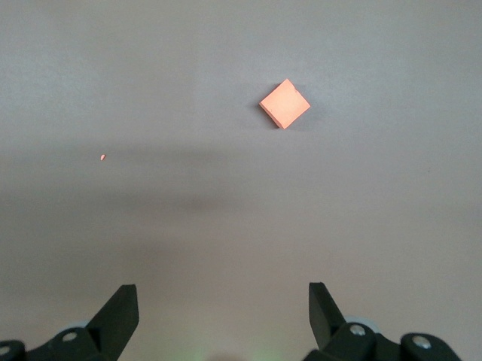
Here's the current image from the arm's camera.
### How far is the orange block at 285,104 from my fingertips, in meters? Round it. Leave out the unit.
0.40

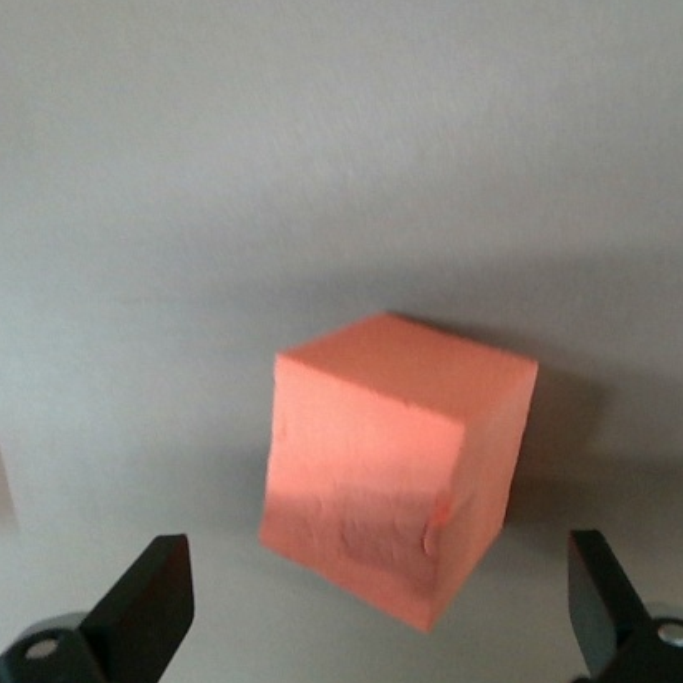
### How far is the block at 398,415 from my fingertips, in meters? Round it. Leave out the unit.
0.04

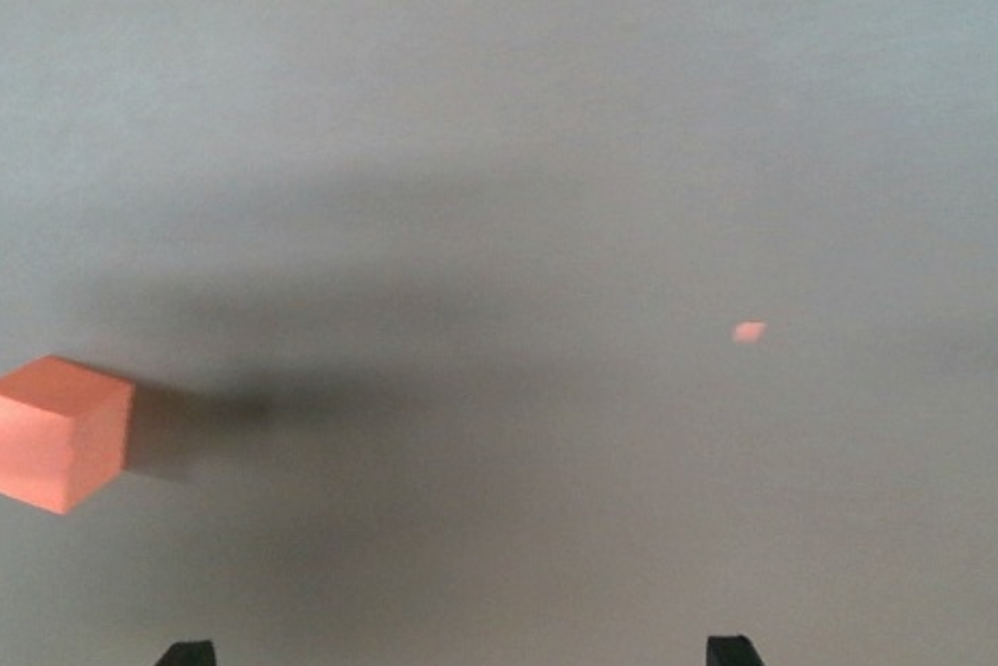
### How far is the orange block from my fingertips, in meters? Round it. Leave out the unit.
0.37

